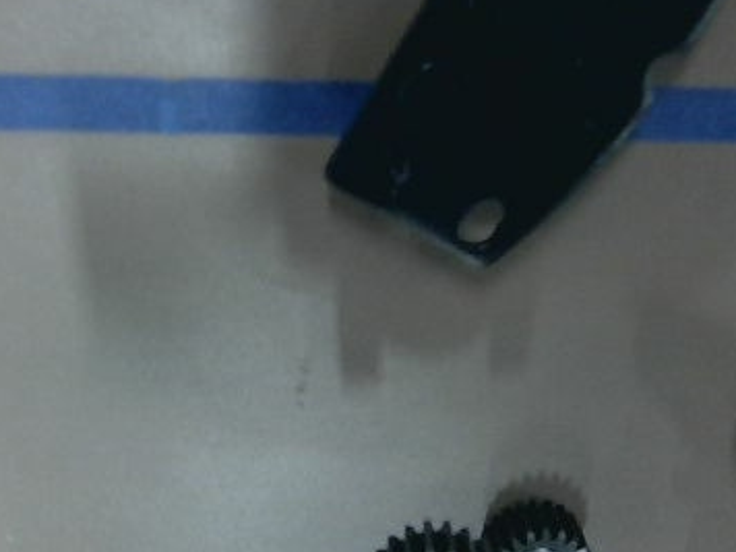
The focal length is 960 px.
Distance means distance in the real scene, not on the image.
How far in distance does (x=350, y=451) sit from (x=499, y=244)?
0.055m

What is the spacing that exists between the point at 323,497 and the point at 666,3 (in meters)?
0.115

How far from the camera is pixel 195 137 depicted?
0.169 meters

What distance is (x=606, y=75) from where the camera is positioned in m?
0.159

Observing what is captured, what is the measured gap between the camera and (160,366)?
0.185 meters

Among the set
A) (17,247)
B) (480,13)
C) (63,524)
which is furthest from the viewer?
(63,524)

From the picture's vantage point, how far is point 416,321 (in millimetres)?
185

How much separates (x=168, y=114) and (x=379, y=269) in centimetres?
4.8

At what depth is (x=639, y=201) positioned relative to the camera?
7.02 inches

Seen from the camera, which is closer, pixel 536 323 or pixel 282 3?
pixel 282 3

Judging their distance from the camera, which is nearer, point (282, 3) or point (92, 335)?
point (282, 3)

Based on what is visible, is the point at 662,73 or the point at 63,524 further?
the point at 63,524

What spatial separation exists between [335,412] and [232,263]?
1.47 inches

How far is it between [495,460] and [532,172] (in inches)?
2.54

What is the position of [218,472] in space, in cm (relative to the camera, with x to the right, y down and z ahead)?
(-3.1, 4.0, 19.5)

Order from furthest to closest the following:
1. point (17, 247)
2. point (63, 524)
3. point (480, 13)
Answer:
point (63, 524), point (17, 247), point (480, 13)

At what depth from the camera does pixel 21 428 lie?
189mm

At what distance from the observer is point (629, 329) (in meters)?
0.188

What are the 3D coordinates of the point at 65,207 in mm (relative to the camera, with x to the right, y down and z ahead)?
(-55, -12, 173)

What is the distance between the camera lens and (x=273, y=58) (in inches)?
6.48

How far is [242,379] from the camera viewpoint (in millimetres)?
187

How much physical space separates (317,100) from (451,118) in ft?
0.080

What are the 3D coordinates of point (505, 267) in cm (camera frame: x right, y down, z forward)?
(2.6, -0.2, 18.2)
